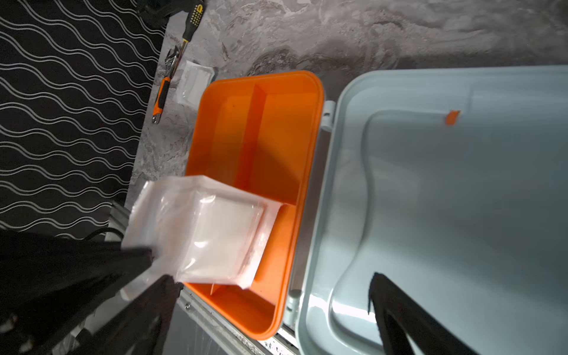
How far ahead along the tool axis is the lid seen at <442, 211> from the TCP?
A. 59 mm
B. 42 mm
A.
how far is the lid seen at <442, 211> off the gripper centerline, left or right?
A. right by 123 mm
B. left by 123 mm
A.
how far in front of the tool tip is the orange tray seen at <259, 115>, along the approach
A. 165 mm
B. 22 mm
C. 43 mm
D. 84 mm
A.
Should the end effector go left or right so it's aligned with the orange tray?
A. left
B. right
A.
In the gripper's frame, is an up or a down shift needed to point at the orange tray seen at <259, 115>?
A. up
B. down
A.
